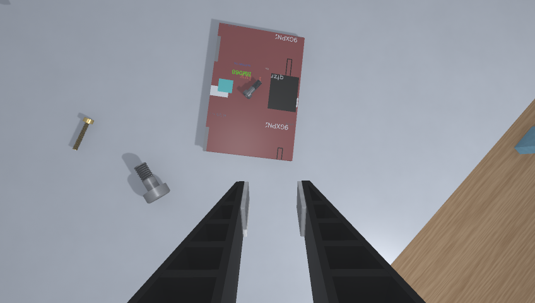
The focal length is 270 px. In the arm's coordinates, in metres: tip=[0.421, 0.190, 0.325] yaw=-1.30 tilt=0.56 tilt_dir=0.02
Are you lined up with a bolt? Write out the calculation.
Bolt: at (151, 184)
Going straight down, the gripper lands at: (246, 179)
Error right in the image ≈ -0.118 m
Error up in the image ≈ -0.003 m
Image right, in the arm's axes = (cos(yaw), sin(yaw)) = (cos(-1.30), sin(-1.30)) = (0.267, -0.964)
Image up, in the arm's axes = (-sin(yaw), cos(yaw)) = (0.964, 0.267)
Move = error right · image right + error up · image up = -0.118 · (0.267, -0.964) + (-0.003) · (0.964, 0.267) = (-0.034, 0.113) m
Goal = tip + move = (0.421, 0.190) + (-0.034, 0.113) = (0.387, 0.303) m
Length of the move = √((-0.034)² + 0.113²) = 0.118 m
Lined up (within 0.02 m)? 0.118 ≥ 0.02, so no
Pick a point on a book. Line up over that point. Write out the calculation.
Book: at (267, 105)
Going straight down, the gripper lands at: (246, 179)
Error right in the image ≈ 0.029 m
Error up in the image ≈ 0.101 m
Image right, in the arm's axes = (cos(yaw), sin(yaw)) = (cos(-1.30), sin(-1.30)) = (0.267, -0.964)
Image up, in the arm's axes = (-sin(yaw), cos(yaw)) = (0.964, 0.267)
Move = error right · image right + error up · image up = 0.029 · (0.267, -0.964) + 0.101 · (0.964, 0.267) = (0.105, -0.001) m
Goal = tip + move = (0.421, 0.190) + (0.105, -0.001) = (0.526, 0.189) m
Length of the move = √(0.105² + (-0.001)²) = 0.105 m
Already lined up (within 0.02 m)? 0.105 ≥ 0.02, so no
